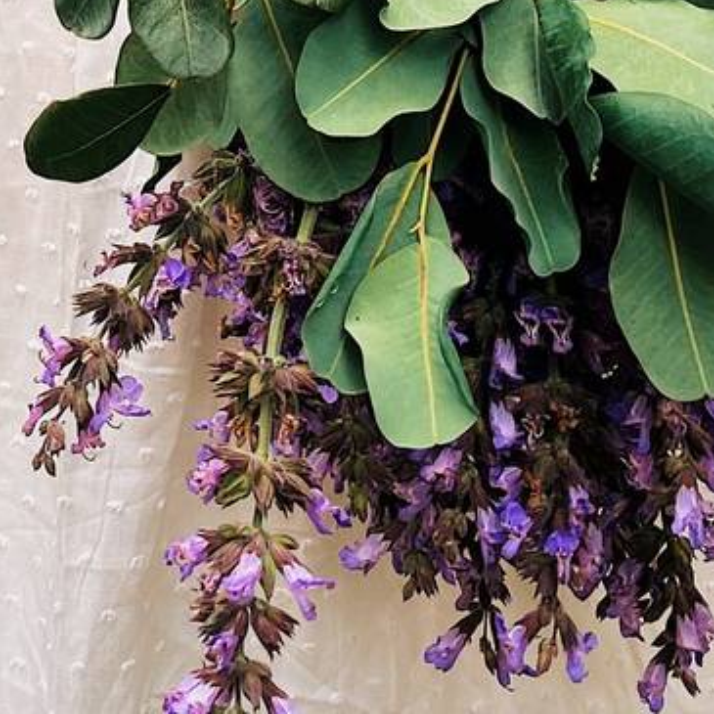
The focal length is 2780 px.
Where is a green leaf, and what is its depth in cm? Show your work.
Location: (413, 343)
Endpoints: (407, 243), (419, 446)
Apparent span = √((419 − 407)² + (446 − 243)²) = 203 px
Real span ≈ 7.8 cm
Depth = focal length × real span ÷ apparent span = 2780 × 7.8 ÷ 203 = 106.8 cm
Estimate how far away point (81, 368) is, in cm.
110.1
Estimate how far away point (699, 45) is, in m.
1.068
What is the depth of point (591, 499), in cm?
108.3
